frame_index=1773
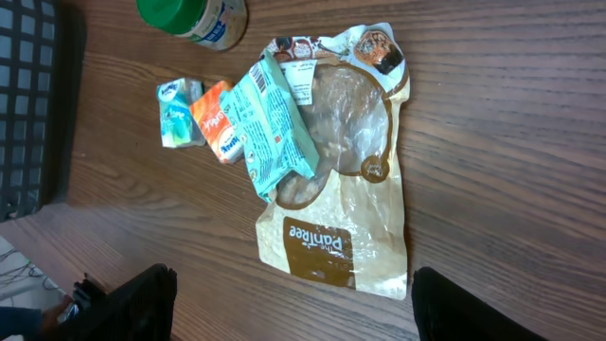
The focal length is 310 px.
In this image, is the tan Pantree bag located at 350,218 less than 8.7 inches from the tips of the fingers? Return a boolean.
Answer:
true
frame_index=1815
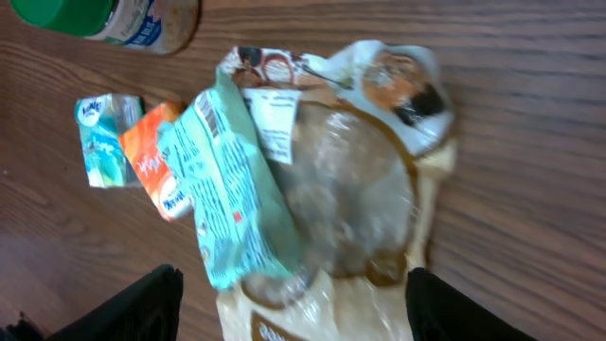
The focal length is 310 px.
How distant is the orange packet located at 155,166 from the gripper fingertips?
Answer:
6.5 inches
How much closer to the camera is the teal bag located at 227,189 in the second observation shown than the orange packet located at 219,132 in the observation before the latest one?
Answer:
5.8 inches
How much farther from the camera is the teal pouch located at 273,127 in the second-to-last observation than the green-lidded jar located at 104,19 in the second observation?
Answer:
3.8 inches
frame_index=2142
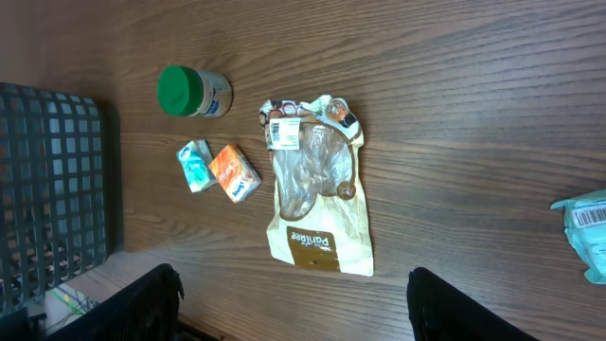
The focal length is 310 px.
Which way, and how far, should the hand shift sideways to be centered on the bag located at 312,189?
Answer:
right by 0.5 inches
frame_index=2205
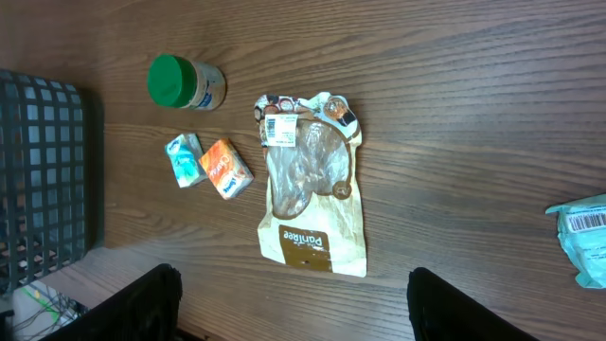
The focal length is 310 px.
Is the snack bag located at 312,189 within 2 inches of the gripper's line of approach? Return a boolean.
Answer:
false
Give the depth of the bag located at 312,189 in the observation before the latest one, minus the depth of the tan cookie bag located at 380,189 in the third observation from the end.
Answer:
9.1 inches
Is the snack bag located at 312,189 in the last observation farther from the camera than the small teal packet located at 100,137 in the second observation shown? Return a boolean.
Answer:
true
